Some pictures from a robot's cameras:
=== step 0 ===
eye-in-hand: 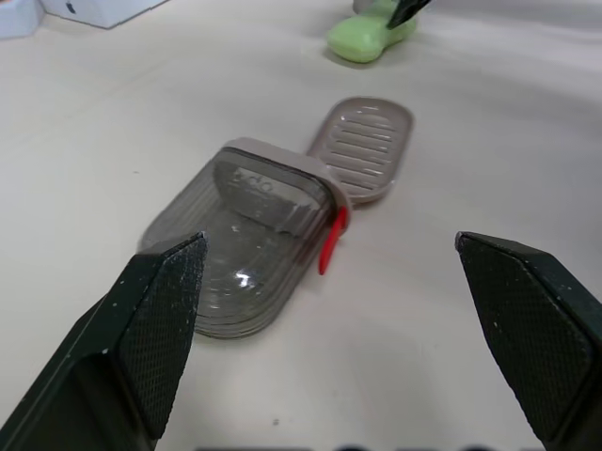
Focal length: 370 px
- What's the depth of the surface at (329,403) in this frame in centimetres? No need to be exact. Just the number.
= 13
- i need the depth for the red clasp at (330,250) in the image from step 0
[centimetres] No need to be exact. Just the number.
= 17
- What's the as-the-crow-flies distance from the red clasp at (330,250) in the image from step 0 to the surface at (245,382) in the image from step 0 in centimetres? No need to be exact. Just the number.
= 7
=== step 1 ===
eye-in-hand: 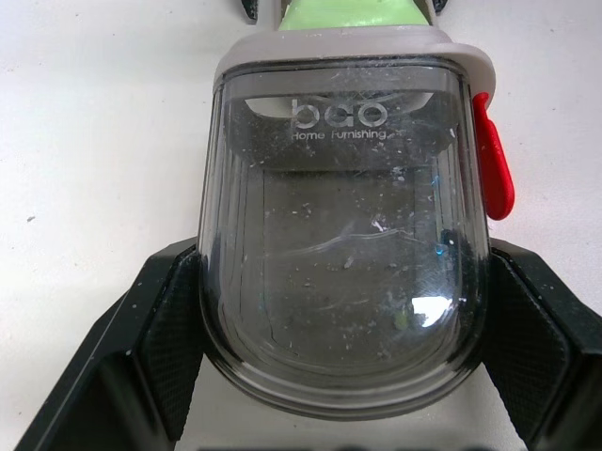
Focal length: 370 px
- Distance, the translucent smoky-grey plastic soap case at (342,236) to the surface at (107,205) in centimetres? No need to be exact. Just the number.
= 9
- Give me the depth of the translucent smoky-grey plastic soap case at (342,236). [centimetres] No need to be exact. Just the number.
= 8
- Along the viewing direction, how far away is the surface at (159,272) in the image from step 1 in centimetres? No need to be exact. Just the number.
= 7
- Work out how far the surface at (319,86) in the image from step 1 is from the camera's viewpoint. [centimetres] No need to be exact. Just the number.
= 9
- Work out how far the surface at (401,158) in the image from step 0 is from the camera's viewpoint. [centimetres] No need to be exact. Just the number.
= 23
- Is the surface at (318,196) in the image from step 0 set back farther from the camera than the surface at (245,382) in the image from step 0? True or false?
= true
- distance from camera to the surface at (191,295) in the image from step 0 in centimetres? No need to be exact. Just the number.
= 9
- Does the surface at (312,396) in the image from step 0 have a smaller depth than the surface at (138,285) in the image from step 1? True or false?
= false
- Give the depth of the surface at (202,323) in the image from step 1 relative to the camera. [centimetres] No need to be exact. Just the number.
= 8
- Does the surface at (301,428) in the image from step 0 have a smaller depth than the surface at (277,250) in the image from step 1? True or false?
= false
